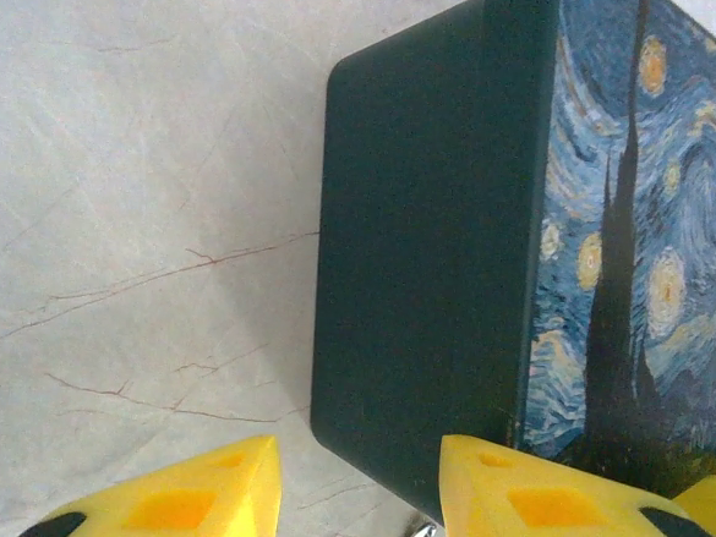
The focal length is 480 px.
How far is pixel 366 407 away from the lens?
125mm

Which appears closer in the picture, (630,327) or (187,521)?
(187,521)

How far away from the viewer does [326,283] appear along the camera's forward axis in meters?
0.14

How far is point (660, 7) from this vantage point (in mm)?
105

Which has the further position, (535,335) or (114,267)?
(114,267)

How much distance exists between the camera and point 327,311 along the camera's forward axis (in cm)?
14.2

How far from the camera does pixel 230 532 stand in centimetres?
6.1

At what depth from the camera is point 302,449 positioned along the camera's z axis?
14.8cm

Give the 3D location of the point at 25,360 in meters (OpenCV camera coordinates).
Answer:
(-0.073, 0.020, 0.103)

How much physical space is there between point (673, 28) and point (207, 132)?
0.11m

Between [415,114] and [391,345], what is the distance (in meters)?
0.06

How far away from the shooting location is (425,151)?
11.4 centimetres

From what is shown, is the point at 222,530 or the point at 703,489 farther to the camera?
the point at 703,489

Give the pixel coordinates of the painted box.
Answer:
[437,253]

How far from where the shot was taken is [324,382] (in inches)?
5.59

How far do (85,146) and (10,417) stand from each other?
62mm

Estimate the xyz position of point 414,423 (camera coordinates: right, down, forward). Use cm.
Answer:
(1.3, 3.6, 10.9)
